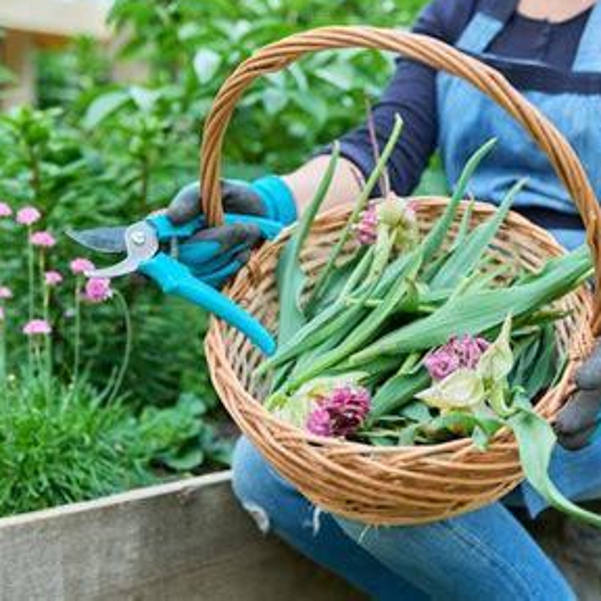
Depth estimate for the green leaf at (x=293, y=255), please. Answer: 155.9 centimetres
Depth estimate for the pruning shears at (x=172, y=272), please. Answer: 146.1 centimetres
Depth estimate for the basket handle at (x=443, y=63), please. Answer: 137.6 centimetres
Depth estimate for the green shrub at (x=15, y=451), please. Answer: 172.8 centimetres
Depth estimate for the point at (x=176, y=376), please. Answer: 212.6 centimetres
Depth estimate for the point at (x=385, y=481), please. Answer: 133.4 centimetres
